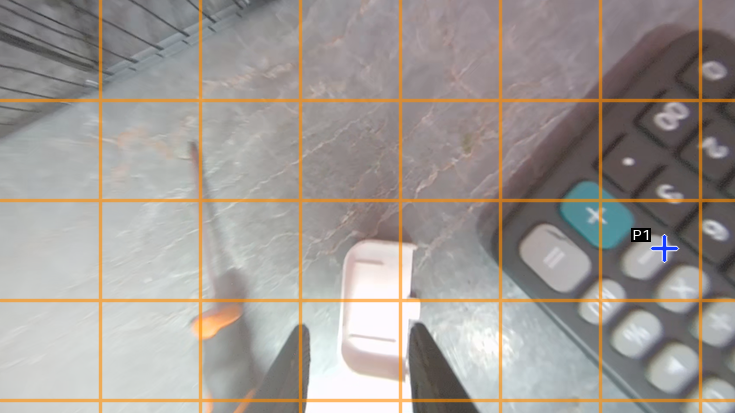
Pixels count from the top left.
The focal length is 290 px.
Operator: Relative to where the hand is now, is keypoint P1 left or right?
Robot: right
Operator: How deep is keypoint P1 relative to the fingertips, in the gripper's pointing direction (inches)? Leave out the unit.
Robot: 0.8
